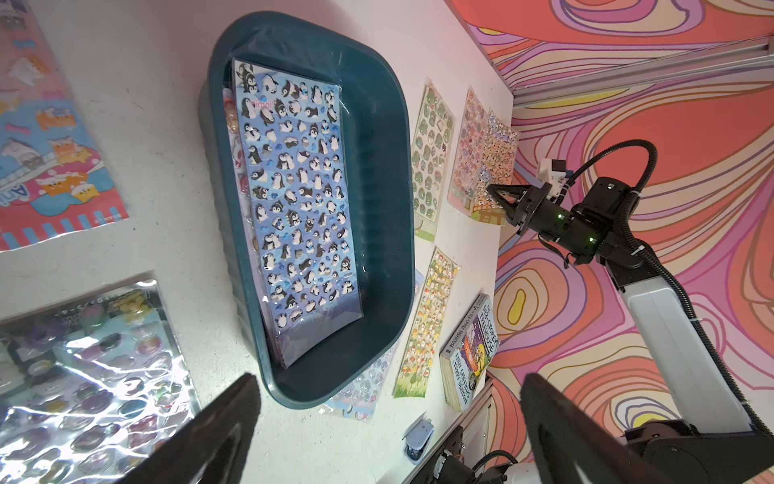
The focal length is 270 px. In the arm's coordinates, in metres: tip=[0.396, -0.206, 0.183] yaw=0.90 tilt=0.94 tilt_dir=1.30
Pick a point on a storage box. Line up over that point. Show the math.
Storage box: at (376, 188)
Spot straight below the gripper: (251, 313)
Offset right in the image ≈ 0.148 m
Offset up in the image ≈ 0.071 m
Image right, in the arm's axes = (cos(yaw), sin(yaw)) = (cos(0.90), sin(0.90)) = (0.622, 0.783)
Image up, in the arm's axes = (-sin(yaw), cos(yaw)) = (-0.783, 0.622)
Move = offset right × image right + offset up × image up = 0.148 × (0.622, 0.783) + 0.071 × (-0.783, 0.622) = (0.036, 0.160) m
New position = tip + move = (0.396, -0.206) + (0.036, 0.160) = (0.432, -0.046) m
Length of the move = √(0.036² + 0.160²) = 0.164 m
Lined up before the move (within 0.02 m)? 0.164 ≥ 0.02, so no
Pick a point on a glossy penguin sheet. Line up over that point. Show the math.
Glossy penguin sheet: at (293, 202)
Spot straight below the gripper: (251, 313)
Offset right in the image ≈ 0.067 m
Offset up in the image ≈ 0.059 m
Image right, in the arm's axes = (cos(yaw), sin(yaw)) = (cos(0.90), sin(0.90)) = (0.622, 0.783)
Image up, in the arm's axes = (-sin(yaw), cos(yaw)) = (-0.783, 0.622)
Move = offset right × image right + offset up × image up = 0.067 × (0.622, 0.783) + 0.059 × (-0.783, 0.622) = (-0.005, 0.089) m
New position = tip + move = (0.396, -0.206) + (-0.005, 0.089) = (0.391, -0.117) m
Length of the move = √((-0.005)² + 0.089²) = 0.089 m
Lined up before the move (within 0.02 m)? 0.089 ≥ 0.02, so no
